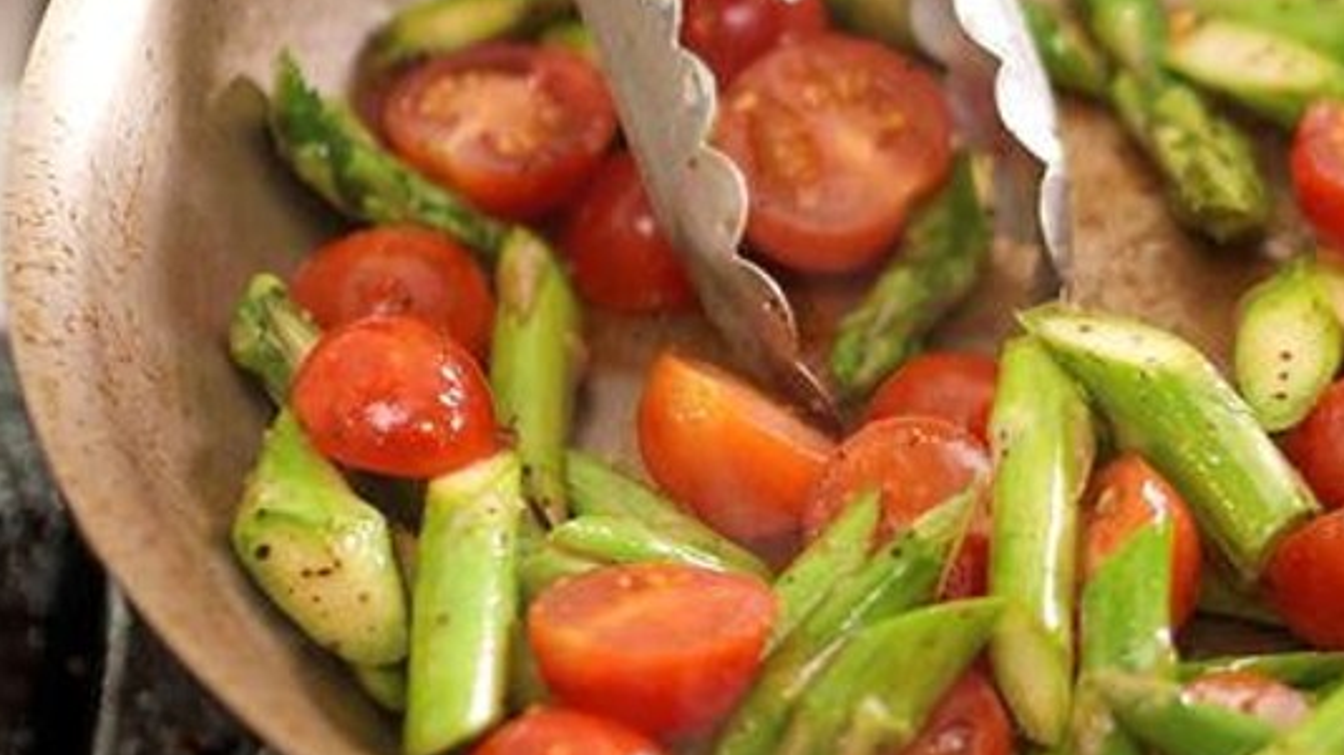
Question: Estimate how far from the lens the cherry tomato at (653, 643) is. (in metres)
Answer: 0.621 metres

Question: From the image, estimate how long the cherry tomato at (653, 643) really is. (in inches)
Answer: 1.0 inches

